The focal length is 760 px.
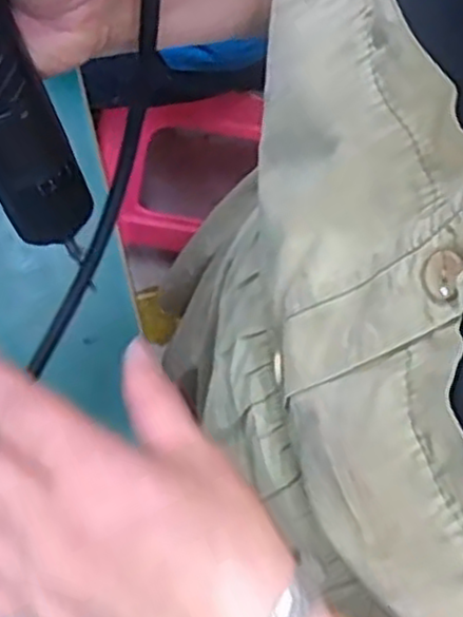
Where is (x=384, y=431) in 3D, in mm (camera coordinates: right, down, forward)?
(41, 33, 222)

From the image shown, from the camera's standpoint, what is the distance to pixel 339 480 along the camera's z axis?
252mm

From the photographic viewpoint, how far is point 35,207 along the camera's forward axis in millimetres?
277

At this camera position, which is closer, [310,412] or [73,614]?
[73,614]

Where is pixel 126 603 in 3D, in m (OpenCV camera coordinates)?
(-0.031, 0.084, 0.234)

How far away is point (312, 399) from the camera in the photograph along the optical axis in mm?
258

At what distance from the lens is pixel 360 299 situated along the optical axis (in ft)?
0.803

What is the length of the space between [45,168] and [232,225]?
0.358 meters

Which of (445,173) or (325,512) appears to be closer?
(445,173)

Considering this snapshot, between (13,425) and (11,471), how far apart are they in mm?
14

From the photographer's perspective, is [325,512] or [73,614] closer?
[73,614]

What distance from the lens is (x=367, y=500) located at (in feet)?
0.764

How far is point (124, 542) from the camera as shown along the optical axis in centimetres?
23.2

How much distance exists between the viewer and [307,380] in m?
0.263

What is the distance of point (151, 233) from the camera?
1215mm

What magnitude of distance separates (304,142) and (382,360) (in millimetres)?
79

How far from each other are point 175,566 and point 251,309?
153 millimetres

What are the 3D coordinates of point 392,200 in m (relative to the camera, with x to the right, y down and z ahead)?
(0.049, -0.034, 0.237)

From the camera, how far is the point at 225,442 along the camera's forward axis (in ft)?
1.350

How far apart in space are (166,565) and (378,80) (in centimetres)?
15.6

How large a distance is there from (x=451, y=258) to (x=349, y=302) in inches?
1.78
